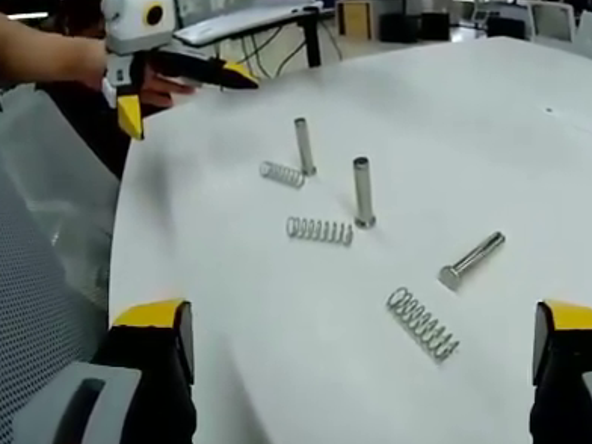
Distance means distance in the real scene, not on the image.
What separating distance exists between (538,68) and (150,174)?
2.630 feet

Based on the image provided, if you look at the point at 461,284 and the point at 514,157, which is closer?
the point at 461,284

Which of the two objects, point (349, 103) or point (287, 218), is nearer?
point (287, 218)

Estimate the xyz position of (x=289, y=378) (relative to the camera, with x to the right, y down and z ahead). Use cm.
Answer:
(-0.7, 8.8, 16.5)

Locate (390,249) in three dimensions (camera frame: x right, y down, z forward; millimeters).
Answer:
(67, 21, 225)

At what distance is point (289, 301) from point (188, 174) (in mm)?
232

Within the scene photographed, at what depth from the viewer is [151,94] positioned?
347 mm

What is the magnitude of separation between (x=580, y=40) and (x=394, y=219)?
3.452ft

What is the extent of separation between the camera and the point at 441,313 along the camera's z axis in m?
0.175

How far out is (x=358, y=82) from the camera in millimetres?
544

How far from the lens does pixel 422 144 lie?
0.331 m

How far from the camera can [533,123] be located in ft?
1.061

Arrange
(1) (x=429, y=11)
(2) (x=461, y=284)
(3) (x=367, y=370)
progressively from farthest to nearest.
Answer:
(1) (x=429, y=11) → (2) (x=461, y=284) → (3) (x=367, y=370)

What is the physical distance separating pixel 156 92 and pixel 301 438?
379 millimetres

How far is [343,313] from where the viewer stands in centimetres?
19.2

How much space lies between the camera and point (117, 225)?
0.313m

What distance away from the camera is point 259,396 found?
16.0 centimetres

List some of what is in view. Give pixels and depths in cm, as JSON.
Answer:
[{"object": "spring", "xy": [423, 323], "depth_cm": 17.3}]
